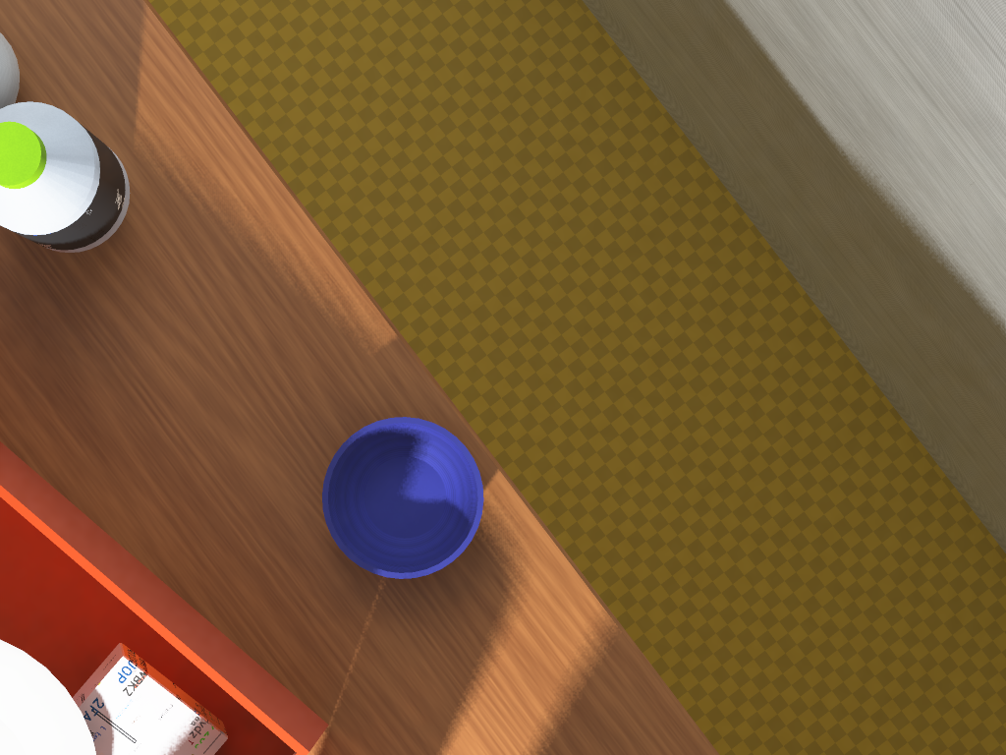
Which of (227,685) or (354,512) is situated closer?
(227,685)

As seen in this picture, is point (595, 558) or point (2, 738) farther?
point (595, 558)

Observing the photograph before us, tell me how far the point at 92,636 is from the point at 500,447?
75.4 centimetres

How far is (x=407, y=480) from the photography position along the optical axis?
122.1 cm

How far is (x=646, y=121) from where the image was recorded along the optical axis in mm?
1950

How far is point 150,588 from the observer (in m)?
1.174

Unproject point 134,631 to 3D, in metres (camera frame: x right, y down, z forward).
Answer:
(-0.194, 0.133, 1.219)

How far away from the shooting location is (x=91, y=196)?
3.726 ft

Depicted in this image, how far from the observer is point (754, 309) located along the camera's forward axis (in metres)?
1.943

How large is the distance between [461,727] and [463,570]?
8.2cm

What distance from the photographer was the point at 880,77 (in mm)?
1260

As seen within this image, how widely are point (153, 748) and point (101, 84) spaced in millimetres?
351

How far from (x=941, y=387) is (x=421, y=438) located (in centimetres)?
60.6

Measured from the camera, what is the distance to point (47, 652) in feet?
3.999

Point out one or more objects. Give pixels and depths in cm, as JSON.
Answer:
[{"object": "bowl", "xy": [403, 497], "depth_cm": 122.1}]

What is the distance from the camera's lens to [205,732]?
118.9cm

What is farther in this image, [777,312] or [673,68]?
[777,312]

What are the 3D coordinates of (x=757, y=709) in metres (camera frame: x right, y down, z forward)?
(0.212, 0.276, 1.929)
